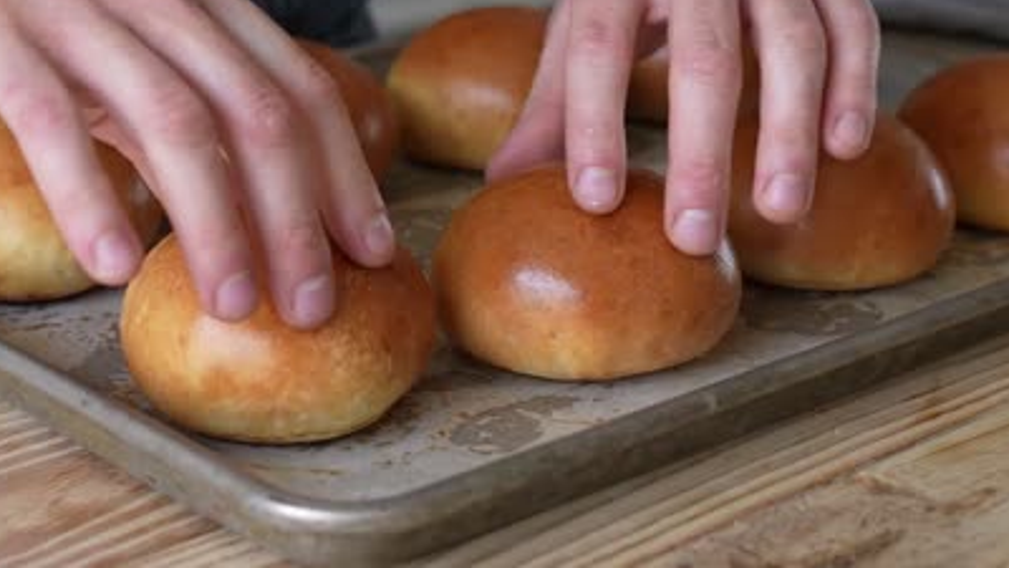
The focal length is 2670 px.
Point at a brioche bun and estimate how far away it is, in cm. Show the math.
Position in the image: (278, 354)
Endpoints: (124, 354), (432, 349)
Size in the image = sqrt((432 - 124)^2 + (354 - 349)^2) = 308 px
Real size ≈ 8.8 cm
Depth = focal length * real size / size in the image = 2670 * 8.8 / 308 = 76.3 cm
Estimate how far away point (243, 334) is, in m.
0.760
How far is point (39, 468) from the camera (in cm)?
75.3
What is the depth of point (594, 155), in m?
0.812
